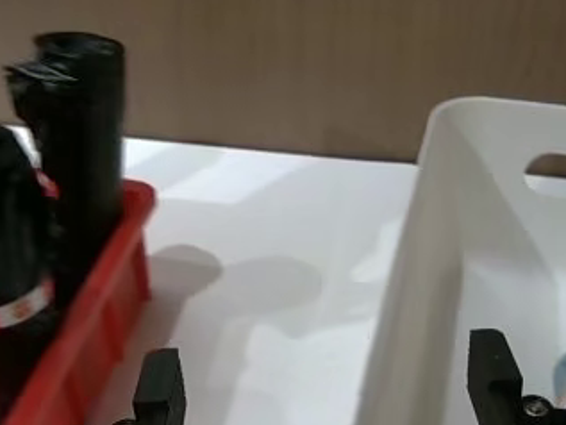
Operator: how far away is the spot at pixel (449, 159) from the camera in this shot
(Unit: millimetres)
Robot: Estimated at 404mm.
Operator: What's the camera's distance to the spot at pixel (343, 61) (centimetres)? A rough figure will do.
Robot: Maybe 52cm.
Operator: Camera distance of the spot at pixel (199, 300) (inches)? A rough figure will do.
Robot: Approximately 17in.
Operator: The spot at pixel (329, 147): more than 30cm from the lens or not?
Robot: Yes
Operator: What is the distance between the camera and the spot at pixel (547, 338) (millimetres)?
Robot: The depth is 404mm.
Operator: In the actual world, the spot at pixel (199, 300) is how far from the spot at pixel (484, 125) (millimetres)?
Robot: 200mm
